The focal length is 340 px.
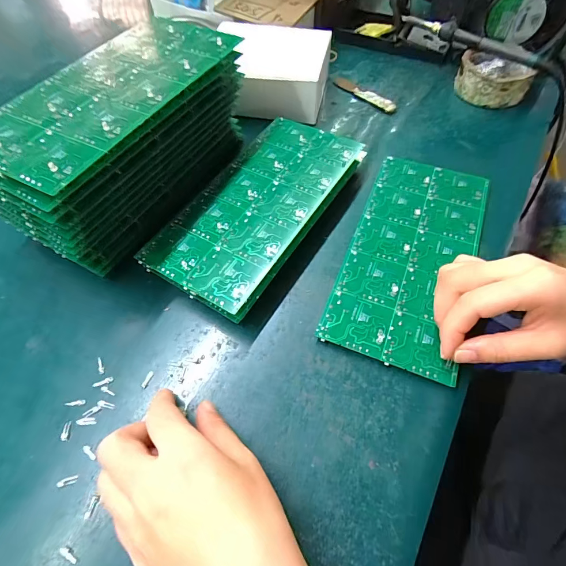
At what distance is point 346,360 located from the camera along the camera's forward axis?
26.5cm

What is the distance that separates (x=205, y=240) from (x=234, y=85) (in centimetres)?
16.6

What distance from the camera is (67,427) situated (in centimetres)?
24.3

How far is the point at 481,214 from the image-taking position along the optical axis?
0.324m

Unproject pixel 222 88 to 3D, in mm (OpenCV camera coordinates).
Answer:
(-57, -183, 320)

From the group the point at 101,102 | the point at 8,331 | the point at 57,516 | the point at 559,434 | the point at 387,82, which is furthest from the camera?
the point at 387,82

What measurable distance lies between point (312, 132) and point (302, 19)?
0.806 ft

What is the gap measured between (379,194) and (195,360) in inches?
9.32

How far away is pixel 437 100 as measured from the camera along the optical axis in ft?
1.445

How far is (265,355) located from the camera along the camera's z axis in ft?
0.881

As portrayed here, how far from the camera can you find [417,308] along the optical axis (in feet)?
0.904

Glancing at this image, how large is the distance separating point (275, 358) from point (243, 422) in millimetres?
51

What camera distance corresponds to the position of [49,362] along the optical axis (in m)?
0.270

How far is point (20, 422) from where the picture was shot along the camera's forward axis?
0.247 m

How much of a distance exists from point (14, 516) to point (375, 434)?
24.0cm

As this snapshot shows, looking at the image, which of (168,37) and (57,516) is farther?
(168,37)

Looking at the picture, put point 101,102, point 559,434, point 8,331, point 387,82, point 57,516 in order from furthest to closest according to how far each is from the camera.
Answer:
1. point 387,82
2. point 559,434
3. point 8,331
4. point 101,102
5. point 57,516

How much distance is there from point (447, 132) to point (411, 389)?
0.316m

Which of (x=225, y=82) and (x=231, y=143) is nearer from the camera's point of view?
(x=225, y=82)

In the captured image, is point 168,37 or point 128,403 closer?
point 128,403

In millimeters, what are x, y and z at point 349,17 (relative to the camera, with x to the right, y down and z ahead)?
(104, -416, 532)

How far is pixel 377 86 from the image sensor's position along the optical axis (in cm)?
46.1

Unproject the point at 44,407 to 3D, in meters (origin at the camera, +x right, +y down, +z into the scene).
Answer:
(-0.176, 0.092, 0.251)
